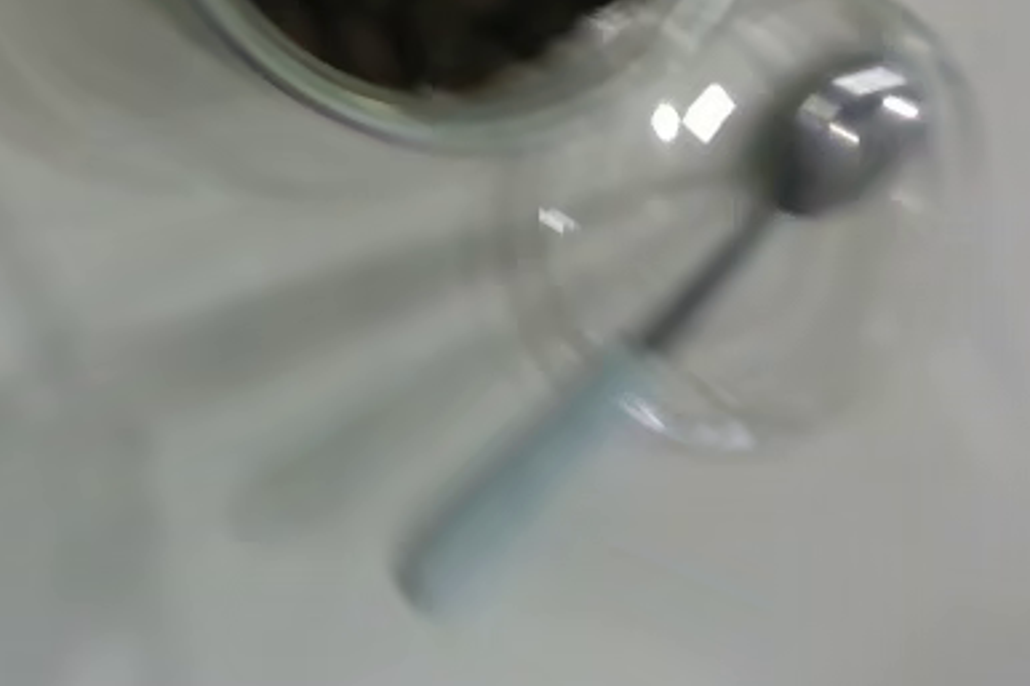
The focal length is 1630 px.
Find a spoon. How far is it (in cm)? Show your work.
Location: (833, 140)
Opposite edges: (400, 587), (904, 67)
Size in the image = √((904 − 400)² + (587 − 67)²) = 724 px
Physical size ≈ 13.9 cm
Depth = focal length × physical size / size in the image = 1630 × 13.9 / 724 = 31.3 cm
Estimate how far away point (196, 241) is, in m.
0.259
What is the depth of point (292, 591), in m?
0.279
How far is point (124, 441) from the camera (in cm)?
26.1
